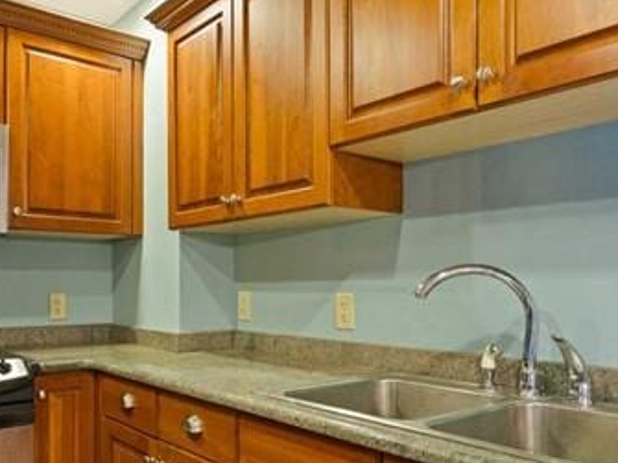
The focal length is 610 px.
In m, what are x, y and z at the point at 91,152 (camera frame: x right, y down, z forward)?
(-0.93, -0.34, 2.49)

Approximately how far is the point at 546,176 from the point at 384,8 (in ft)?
1.96

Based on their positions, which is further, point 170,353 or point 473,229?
point 170,353

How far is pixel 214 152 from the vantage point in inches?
85.4

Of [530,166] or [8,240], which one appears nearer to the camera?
[530,166]

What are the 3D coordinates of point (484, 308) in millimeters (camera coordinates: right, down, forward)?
(472, 217, 1774)

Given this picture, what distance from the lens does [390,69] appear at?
1.61m

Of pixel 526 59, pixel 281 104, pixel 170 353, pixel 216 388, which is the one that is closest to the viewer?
pixel 526 59

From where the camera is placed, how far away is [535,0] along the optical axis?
1338 mm

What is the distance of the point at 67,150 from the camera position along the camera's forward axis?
2415 millimetres

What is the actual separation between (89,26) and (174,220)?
90 centimetres

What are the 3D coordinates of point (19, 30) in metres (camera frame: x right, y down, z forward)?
(-1.14, -0.80, 2.28)

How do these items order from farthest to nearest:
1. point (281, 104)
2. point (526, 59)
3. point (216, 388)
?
point (281, 104)
point (216, 388)
point (526, 59)

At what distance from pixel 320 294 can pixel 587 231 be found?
2.97ft

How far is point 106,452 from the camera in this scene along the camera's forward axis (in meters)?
2.03

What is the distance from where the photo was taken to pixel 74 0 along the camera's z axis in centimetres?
265

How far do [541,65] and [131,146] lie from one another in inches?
70.9

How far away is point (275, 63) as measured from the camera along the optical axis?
1934mm

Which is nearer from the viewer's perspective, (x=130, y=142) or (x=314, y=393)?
(x=314, y=393)

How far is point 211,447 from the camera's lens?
158cm

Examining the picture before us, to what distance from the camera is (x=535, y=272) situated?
1.68m

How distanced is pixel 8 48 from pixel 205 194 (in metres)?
0.99

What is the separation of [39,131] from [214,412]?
4.71ft
